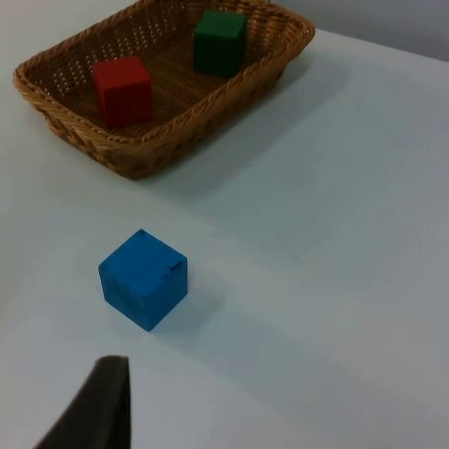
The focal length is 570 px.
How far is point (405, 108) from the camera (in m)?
0.612
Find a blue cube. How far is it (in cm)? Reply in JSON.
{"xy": [144, 279], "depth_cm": 42.0}
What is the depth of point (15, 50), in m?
0.726
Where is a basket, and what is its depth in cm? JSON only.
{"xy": [136, 149], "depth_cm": 49.3}
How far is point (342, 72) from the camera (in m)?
0.660
